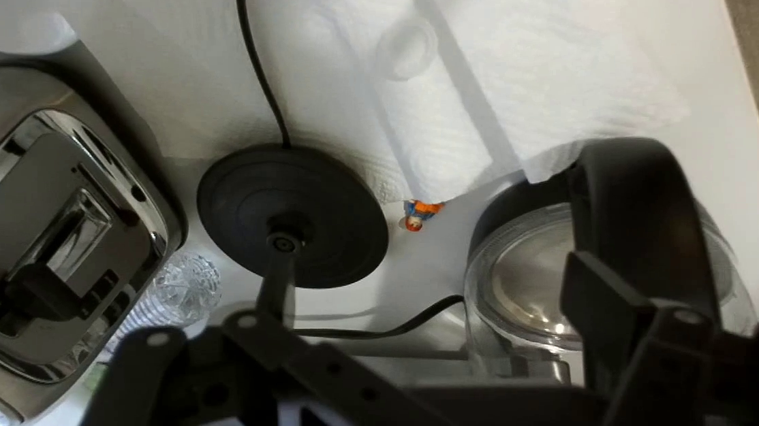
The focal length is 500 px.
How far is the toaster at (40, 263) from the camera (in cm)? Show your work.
True size ≈ 20.0 cm
Opposite edges: (40, 70), (40, 412)
Size in the image = 412 − 70 = 342 px
Depth = focal length × true size ÷ size in the image = 500 × 20.0 ÷ 342 = 29.2 cm
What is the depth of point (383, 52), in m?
0.261
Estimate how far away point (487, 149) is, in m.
0.278
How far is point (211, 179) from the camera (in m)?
0.352
